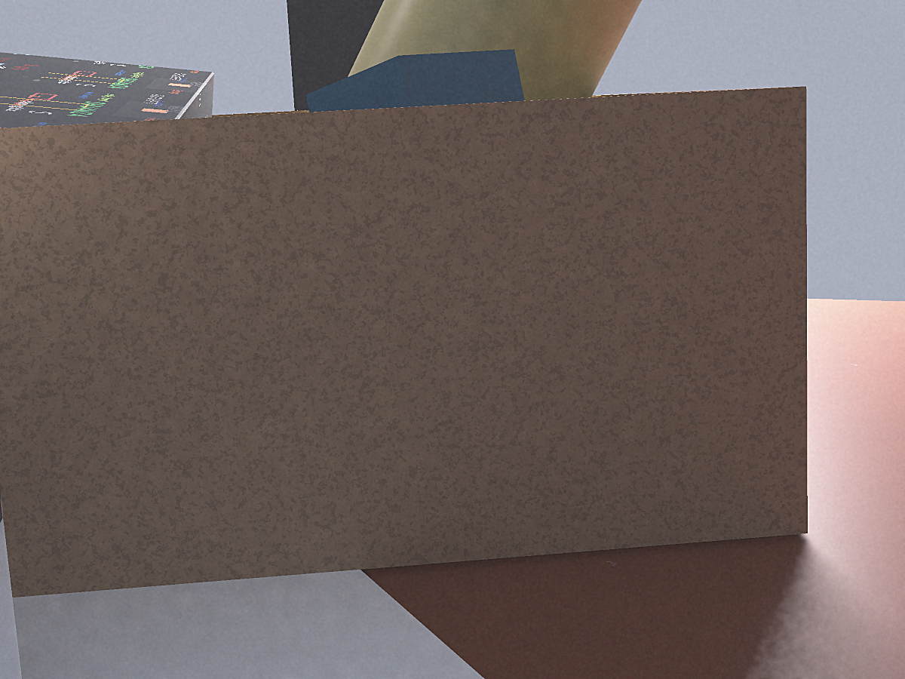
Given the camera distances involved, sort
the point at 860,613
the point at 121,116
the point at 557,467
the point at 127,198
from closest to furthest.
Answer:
the point at 860,613, the point at 127,198, the point at 557,467, the point at 121,116

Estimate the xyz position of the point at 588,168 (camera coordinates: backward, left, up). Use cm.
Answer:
(-33.5, -3.5, 4.4)

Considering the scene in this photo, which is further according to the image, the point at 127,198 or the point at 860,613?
the point at 127,198

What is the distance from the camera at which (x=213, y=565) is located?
34.5 centimetres

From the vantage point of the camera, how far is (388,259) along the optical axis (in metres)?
0.335

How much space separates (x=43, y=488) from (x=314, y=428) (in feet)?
0.232

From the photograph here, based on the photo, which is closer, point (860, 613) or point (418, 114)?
point (860, 613)

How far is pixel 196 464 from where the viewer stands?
339 millimetres

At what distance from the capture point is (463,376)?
34.2 centimetres

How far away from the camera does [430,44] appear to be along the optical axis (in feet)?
1.580

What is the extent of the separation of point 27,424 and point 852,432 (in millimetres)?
280

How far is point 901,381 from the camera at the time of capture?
0.536 m

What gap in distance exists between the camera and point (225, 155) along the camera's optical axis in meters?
0.327

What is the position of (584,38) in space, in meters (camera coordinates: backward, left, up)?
(-0.486, -0.049, 0.111)

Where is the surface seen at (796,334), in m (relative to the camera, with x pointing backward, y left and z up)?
(-0.348, -0.091, 0.001)

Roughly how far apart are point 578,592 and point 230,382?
103 millimetres

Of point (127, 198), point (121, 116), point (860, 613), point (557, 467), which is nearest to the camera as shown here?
point (860, 613)

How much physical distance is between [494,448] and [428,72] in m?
0.115

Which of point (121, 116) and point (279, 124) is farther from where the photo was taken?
point (121, 116)

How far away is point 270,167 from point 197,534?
3.83 inches

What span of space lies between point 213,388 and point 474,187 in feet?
0.277

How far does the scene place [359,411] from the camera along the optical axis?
1.119ft

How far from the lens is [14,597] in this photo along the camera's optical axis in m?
0.341
